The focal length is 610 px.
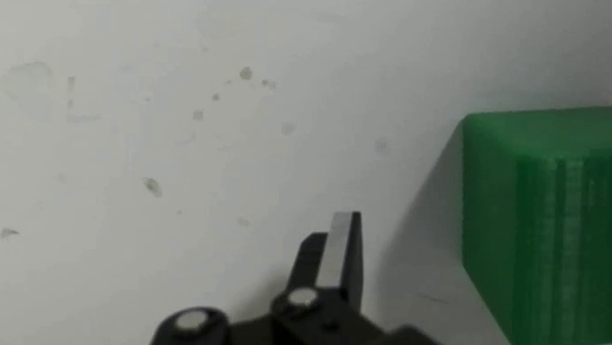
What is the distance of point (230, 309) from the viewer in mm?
192

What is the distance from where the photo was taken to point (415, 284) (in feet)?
0.623

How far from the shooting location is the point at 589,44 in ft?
0.558

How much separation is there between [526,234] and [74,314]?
13.1 cm

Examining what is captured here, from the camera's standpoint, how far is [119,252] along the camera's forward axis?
0.187 meters

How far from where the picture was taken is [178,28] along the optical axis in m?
0.171

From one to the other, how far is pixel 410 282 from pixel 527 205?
0.063 metres

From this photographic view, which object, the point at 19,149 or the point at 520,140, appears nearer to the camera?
the point at 520,140

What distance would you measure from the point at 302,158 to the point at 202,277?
0.046 m

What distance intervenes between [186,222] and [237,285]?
0.96 inches

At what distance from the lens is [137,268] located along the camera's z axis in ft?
0.618

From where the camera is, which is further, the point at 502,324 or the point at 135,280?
the point at 135,280

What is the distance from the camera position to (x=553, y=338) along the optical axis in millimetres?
142

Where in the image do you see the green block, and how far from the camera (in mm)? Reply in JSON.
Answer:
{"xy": [592, 235], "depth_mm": 136}

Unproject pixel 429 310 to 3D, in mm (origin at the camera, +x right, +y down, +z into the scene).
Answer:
(39, 44, 192)

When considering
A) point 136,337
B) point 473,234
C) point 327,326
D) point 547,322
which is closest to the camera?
point 327,326

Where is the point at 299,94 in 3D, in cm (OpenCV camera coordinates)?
(-0.1, -2.2, 17.5)

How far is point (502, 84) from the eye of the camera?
173mm
